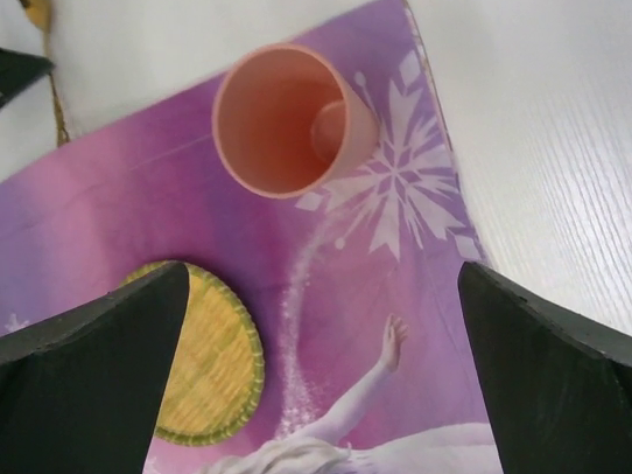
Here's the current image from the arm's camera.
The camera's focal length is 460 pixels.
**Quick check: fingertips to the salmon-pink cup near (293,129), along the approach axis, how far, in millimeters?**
195 millimeters.

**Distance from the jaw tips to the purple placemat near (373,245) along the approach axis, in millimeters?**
138 millimeters.

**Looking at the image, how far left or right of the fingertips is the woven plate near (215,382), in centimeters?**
Left by 11 centimeters.

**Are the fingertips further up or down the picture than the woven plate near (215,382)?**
Up.

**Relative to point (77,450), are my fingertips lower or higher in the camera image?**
Higher.

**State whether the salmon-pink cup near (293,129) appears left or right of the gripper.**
Left.

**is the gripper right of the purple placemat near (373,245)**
No.

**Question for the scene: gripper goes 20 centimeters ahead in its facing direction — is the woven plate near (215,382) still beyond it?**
No.

